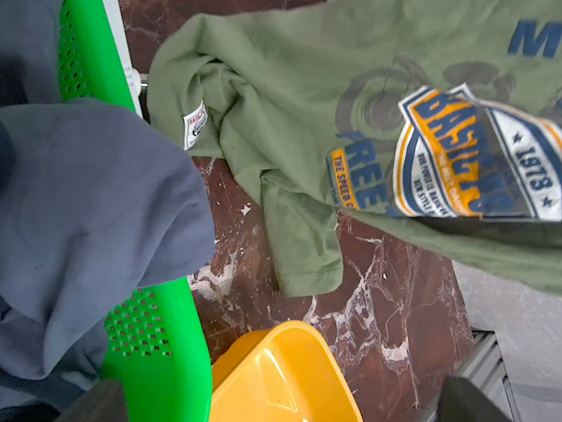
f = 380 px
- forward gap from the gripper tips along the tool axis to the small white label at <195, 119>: 26.0 centimetres.
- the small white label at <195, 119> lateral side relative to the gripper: Left.
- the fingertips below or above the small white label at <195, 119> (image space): Below.
